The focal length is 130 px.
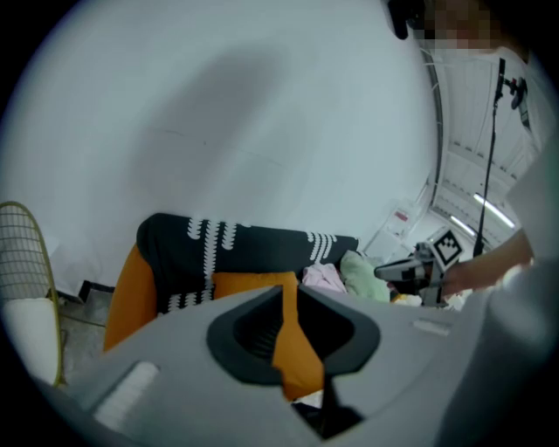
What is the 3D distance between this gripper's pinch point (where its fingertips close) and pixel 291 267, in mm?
824

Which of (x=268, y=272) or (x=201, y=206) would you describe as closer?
(x=201, y=206)

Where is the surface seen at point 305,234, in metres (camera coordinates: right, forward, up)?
(0.144, 0.891, -0.080)

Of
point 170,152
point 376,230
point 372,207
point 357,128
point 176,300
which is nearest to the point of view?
point 170,152

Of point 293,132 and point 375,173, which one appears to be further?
point 375,173

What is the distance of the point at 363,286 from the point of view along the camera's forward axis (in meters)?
0.894

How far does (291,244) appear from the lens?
0.824m

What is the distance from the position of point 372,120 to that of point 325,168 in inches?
19.97

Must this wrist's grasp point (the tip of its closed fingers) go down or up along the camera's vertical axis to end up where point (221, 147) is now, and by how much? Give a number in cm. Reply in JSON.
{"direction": "up", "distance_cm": 34.2}

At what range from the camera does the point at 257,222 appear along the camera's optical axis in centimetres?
70.8

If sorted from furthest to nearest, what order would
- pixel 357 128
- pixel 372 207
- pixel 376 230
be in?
pixel 376 230 > pixel 372 207 > pixel 357 128

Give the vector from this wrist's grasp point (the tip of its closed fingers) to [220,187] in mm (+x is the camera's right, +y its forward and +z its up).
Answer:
(-280, 412, 206)

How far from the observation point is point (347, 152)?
0.709 m

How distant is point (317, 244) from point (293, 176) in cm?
54.0

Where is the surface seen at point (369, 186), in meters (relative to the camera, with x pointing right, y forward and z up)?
(0.725, 0.994, 0.311)

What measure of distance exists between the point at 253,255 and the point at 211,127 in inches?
24.39

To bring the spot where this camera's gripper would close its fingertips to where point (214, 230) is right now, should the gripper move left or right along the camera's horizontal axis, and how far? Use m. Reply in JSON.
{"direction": "left", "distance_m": 0.328}

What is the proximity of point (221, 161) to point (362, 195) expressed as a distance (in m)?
1.064

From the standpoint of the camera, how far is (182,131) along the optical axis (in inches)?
13.40

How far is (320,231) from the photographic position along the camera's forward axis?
1013 millimetres

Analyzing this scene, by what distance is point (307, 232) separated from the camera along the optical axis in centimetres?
90.5

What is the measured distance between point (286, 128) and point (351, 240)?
1.196 m

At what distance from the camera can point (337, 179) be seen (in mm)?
796

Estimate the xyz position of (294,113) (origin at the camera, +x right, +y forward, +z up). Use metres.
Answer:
(0.046, 0.476, 0.473)

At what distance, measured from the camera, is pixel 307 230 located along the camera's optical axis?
933 mm

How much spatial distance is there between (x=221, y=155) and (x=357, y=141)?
79.0cm

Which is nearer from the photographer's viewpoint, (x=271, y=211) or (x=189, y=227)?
(x=189, y=227)
